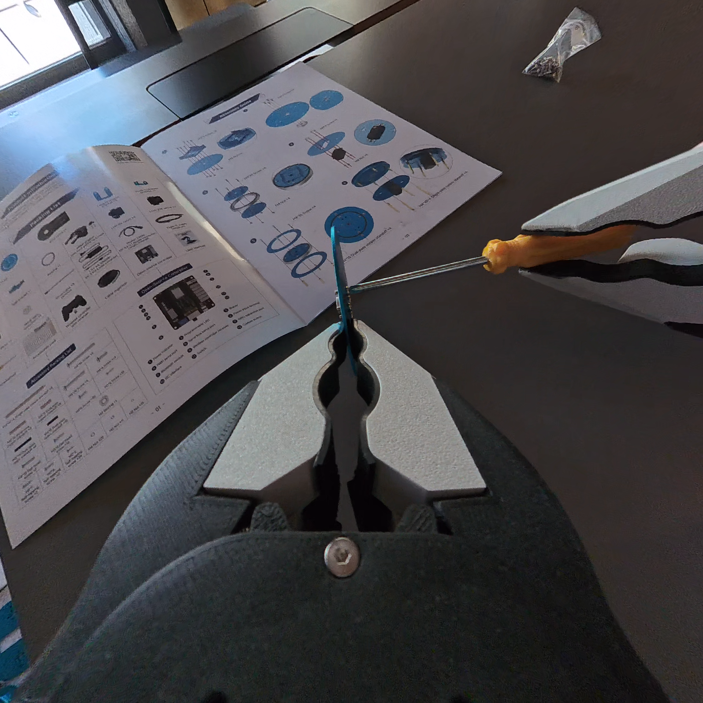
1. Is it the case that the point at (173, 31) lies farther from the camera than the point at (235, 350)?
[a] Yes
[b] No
[a]
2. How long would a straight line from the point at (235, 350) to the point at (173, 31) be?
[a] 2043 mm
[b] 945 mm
[a]
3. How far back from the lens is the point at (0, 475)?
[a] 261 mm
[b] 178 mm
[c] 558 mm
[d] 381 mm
[b]
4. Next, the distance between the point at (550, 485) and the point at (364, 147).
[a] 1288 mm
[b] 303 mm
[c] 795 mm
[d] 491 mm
[b]
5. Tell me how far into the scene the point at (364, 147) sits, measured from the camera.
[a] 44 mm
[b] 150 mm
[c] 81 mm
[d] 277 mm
[d]
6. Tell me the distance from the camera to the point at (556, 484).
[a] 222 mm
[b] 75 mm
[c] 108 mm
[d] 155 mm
[d]
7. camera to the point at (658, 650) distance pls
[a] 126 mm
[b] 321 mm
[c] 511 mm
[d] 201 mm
[a]
